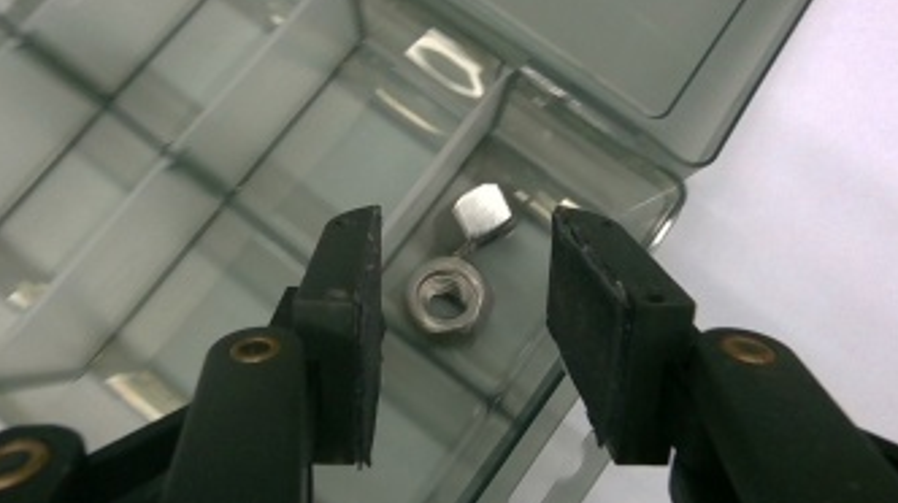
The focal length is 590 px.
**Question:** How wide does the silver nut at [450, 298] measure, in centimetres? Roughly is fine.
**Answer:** 2 centimetres.

